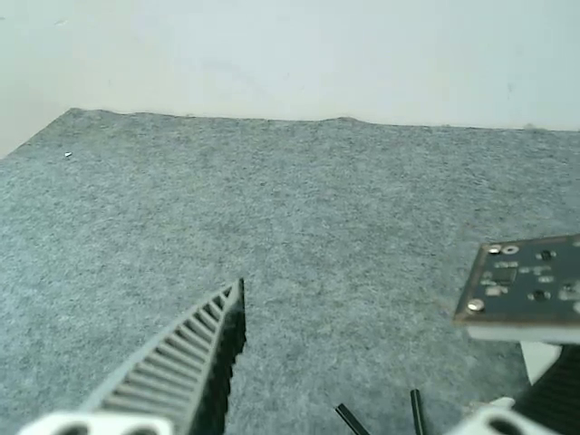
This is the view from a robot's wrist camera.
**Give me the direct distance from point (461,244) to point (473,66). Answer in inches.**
8.5 inches or so.

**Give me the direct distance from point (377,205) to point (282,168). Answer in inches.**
4.8 inches or so.

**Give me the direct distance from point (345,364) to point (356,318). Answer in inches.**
1.5 inches or so.

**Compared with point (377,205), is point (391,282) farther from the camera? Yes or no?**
No

